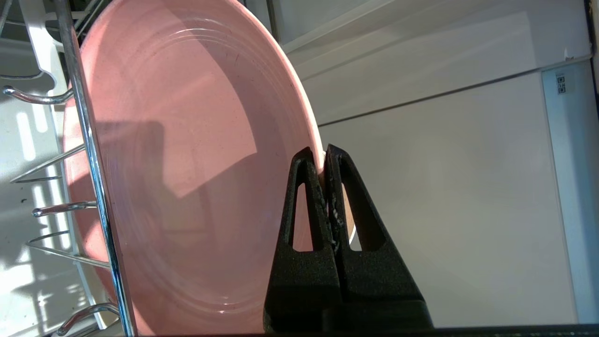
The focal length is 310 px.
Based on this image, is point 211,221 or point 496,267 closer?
point 211,221

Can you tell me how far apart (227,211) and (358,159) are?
0.757 feet

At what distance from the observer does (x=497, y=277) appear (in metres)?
0.312

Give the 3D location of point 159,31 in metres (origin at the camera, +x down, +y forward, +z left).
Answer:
(-0.088, 0.188, 0.087)

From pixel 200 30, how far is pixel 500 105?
26.8 centimetres

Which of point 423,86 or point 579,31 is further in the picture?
point 423,86

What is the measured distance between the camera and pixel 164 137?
0.695 feet

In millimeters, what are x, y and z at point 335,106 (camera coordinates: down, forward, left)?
(-85, 397, -47)

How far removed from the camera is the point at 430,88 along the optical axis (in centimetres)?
32.1

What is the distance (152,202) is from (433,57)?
299 mm

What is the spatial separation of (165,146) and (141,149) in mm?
21

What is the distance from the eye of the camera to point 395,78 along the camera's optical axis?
34.3cm

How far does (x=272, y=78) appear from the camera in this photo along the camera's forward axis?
0.525ft

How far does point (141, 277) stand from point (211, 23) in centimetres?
17.9

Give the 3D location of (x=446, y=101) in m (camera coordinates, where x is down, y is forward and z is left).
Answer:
(-0.073, 0.313, -0.152)

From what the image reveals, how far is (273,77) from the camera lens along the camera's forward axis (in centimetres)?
15.9

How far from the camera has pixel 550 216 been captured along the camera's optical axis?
0.892ft

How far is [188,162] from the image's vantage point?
20.7 cm

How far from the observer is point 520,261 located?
29.5 centimetres

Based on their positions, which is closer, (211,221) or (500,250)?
(211,221)

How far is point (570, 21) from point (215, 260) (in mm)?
325
